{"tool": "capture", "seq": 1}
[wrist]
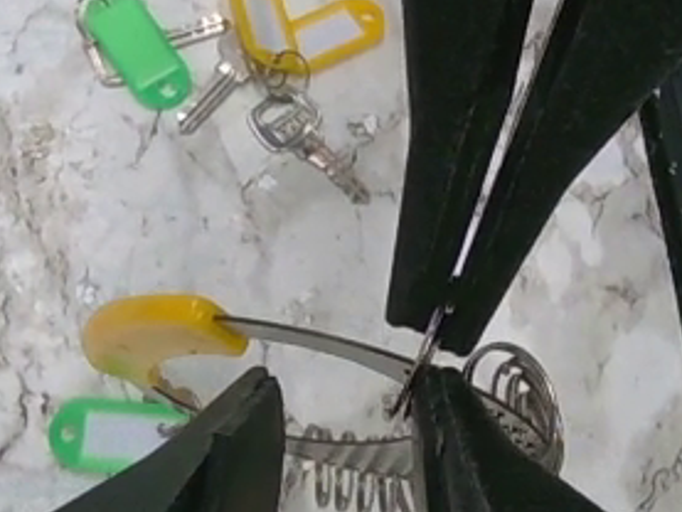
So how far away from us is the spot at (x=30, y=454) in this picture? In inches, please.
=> ~12.0 in
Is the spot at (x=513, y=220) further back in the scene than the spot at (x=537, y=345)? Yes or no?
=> no
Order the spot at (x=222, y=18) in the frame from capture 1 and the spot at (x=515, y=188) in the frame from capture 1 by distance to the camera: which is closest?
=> the spot at (x=515, y=188) in the frame from capture 1
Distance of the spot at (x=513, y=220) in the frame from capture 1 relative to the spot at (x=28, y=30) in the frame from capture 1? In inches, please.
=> ~10.7 in
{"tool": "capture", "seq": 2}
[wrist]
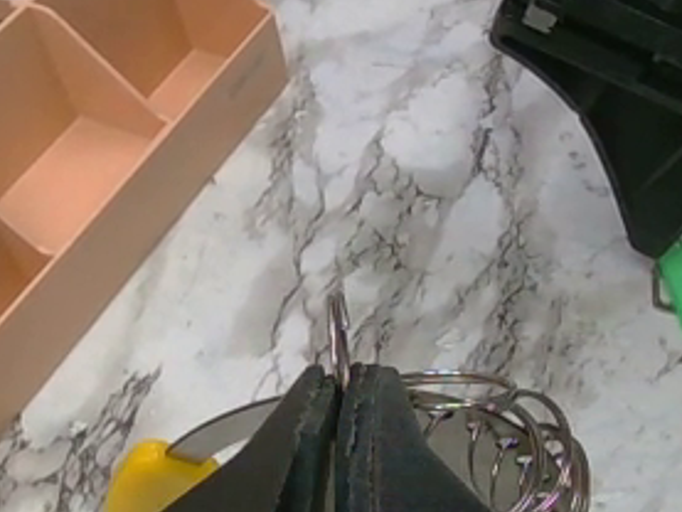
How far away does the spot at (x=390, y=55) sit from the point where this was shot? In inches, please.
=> ~19.3 in
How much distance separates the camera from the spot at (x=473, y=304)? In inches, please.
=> ~15.2 in
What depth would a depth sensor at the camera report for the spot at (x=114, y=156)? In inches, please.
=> ~17.1 in
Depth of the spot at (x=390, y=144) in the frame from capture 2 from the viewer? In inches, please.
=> ~17.7 in
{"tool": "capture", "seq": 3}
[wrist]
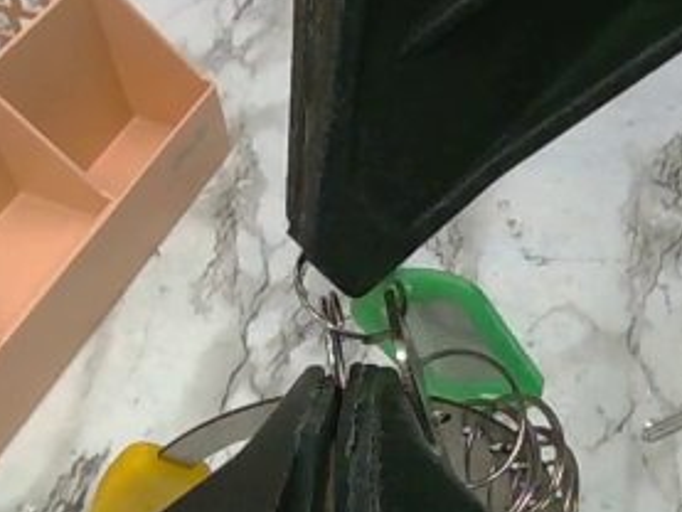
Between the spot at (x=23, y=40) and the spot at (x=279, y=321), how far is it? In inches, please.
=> ~6.5 in
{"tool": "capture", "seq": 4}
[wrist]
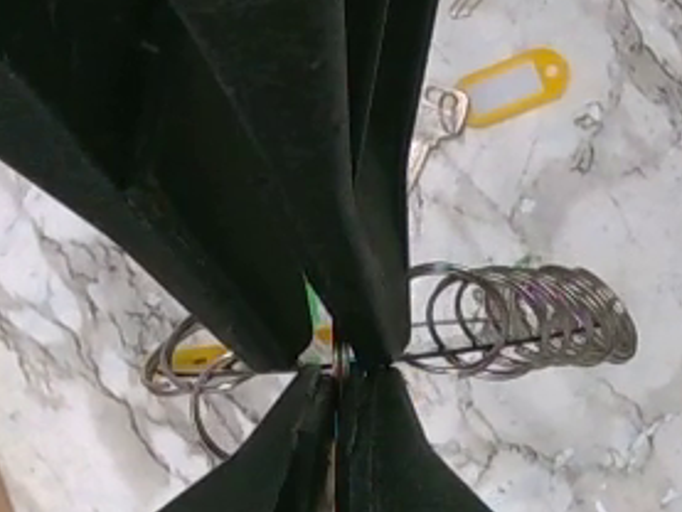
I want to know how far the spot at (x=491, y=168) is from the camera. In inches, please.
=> ~15.5 in
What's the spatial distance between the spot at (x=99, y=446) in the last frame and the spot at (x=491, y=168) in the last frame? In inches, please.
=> ~8.2 in
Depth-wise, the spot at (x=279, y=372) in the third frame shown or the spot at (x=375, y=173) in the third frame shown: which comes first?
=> the spot at (x=375, y=173) in the third frame shown
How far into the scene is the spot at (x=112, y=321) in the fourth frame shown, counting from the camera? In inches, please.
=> ~17.0 in
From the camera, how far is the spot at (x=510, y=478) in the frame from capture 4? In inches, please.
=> ~15.0 in
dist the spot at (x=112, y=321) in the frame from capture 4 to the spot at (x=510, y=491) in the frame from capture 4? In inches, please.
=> ~7.4 in
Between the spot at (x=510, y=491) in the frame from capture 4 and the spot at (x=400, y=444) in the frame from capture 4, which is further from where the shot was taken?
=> the spot at (x=510, y=491) in the frame from capture 4
